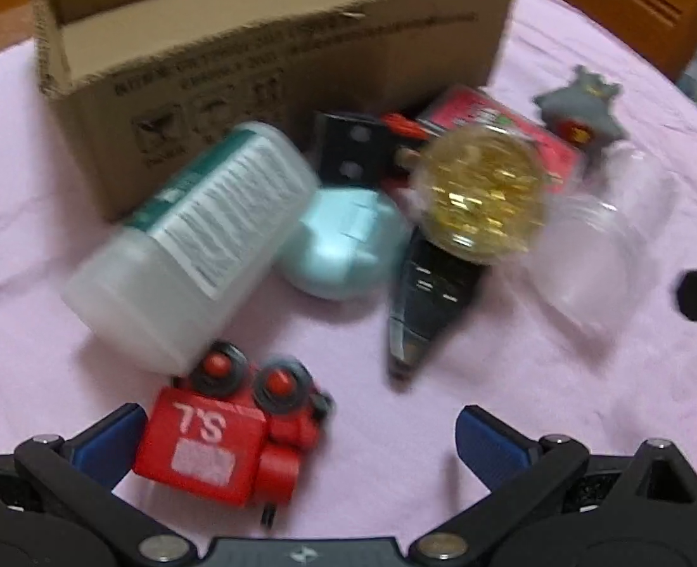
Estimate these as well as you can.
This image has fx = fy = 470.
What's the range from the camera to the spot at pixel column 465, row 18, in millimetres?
Around 220 millimetres.
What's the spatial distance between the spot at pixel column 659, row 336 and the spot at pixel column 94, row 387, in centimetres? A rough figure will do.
Around 26 centimetres.
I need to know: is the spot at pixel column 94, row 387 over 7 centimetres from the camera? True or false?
True.
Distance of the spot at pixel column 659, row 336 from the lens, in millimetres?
Around 201 millimetres.
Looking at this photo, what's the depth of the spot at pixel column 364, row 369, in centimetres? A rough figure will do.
Around 18 centimetres.
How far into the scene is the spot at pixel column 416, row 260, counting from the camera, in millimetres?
Around 190 millimetres.
